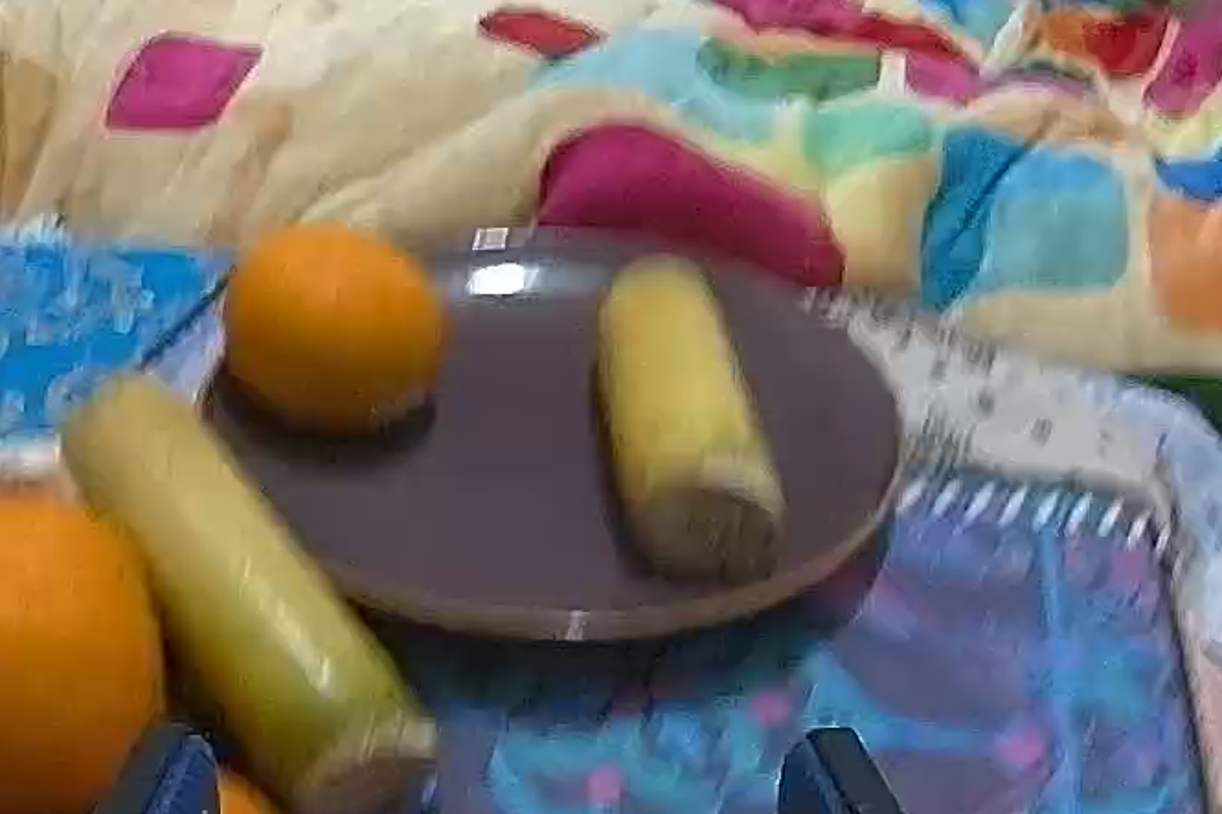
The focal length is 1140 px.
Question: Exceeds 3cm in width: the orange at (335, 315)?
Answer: Yes

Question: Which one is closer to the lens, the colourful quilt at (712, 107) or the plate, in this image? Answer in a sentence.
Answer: The plate is closer to the camera.

